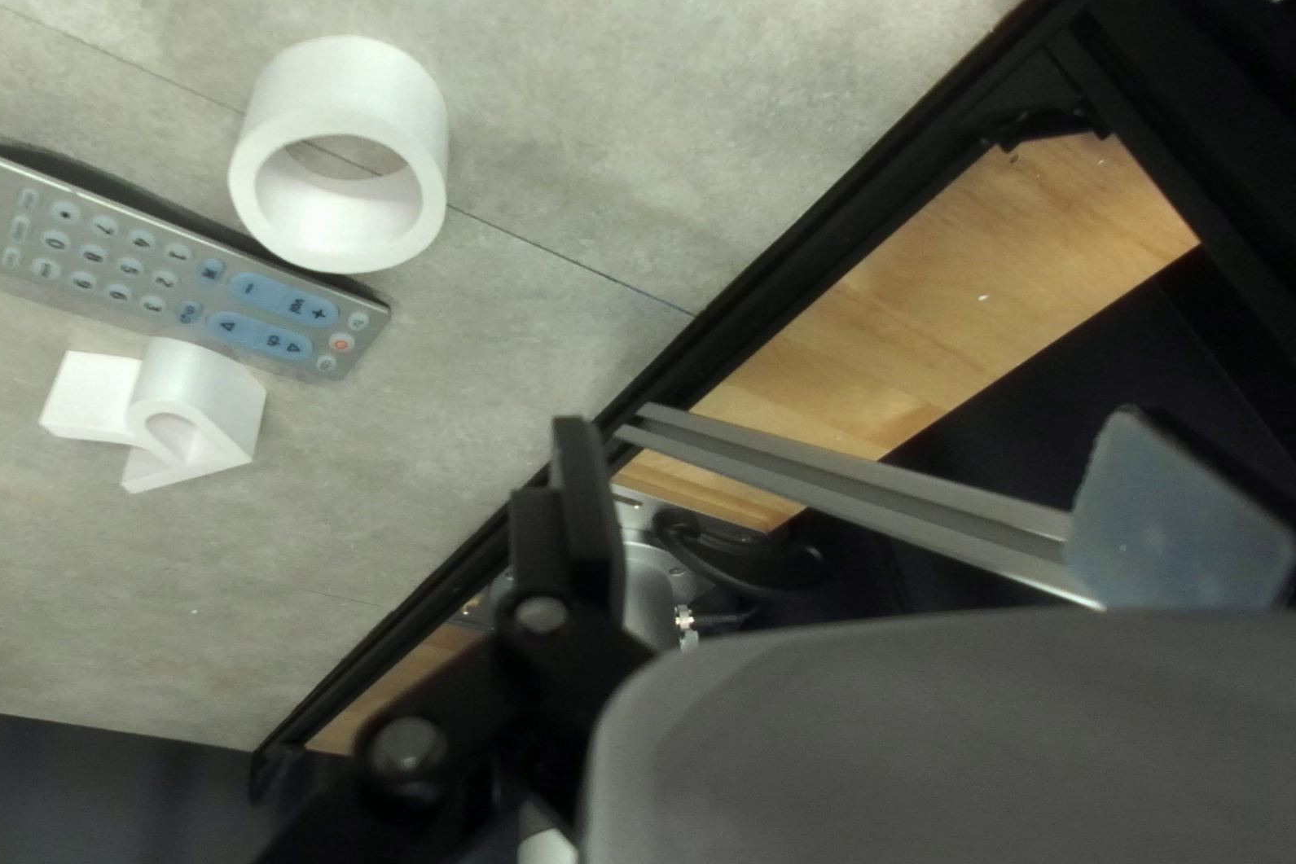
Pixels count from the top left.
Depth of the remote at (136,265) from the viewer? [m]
0.308 m.

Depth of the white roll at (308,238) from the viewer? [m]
0.288 m.

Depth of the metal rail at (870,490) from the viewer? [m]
0.280 m.

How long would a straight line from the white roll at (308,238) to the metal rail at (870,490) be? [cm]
19.9 cm.

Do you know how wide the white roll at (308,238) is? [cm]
6.2 cm.

